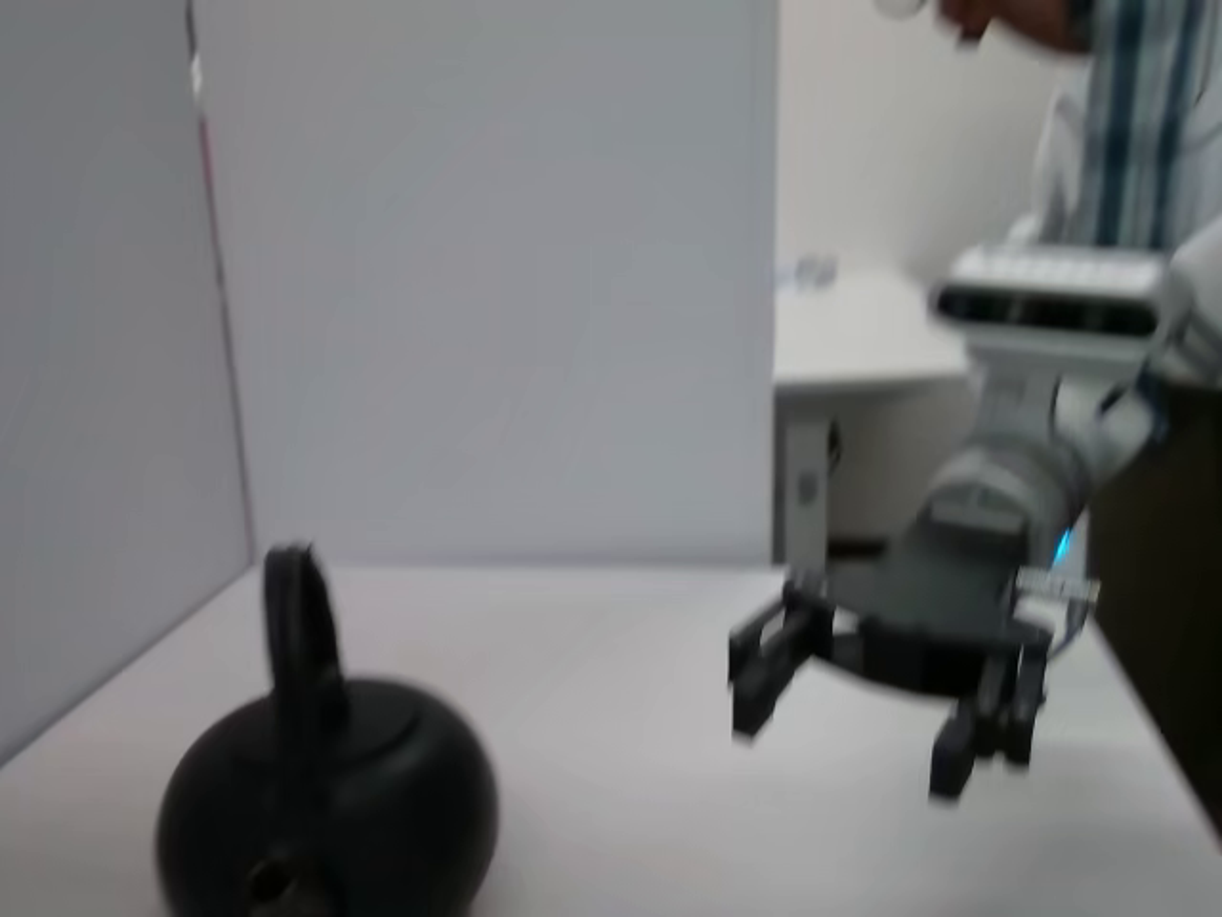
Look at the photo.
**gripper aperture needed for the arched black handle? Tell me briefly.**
Looks like 1.1 inches.

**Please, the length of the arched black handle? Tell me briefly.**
Best guess, 3.5 inches.

